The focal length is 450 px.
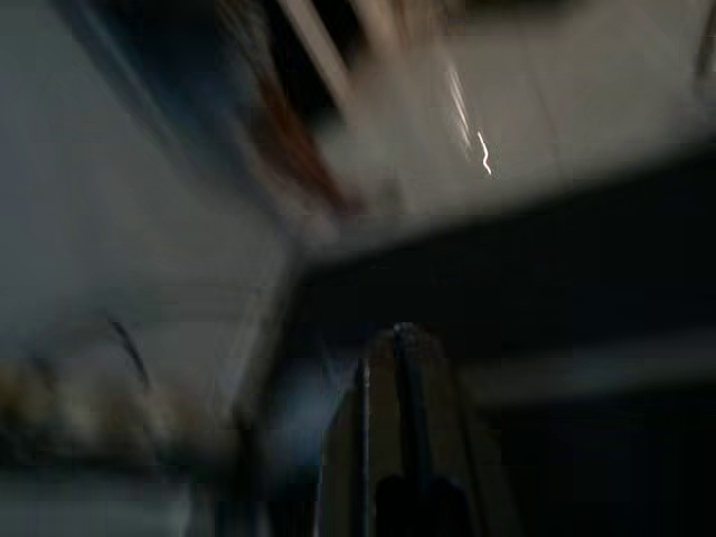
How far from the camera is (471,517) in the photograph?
6.6cm

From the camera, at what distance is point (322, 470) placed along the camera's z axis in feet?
0.244

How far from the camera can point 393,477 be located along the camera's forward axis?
0.232ft

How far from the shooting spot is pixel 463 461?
0.073 meters

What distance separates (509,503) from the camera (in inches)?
2.72

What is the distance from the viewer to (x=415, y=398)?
8.2cm

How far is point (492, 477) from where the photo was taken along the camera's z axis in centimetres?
7.2

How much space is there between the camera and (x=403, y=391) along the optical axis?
8.4 cm

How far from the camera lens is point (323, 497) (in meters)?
0.071
